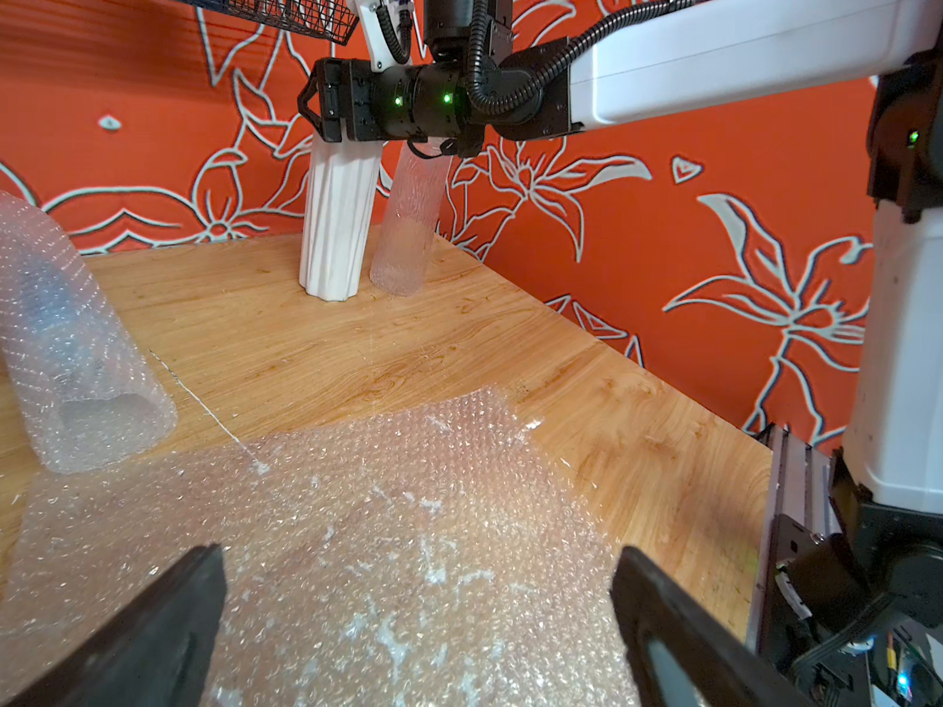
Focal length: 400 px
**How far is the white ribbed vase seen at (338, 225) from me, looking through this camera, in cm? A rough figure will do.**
about 48cm

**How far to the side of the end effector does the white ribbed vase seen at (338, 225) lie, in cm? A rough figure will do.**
left: 10cm

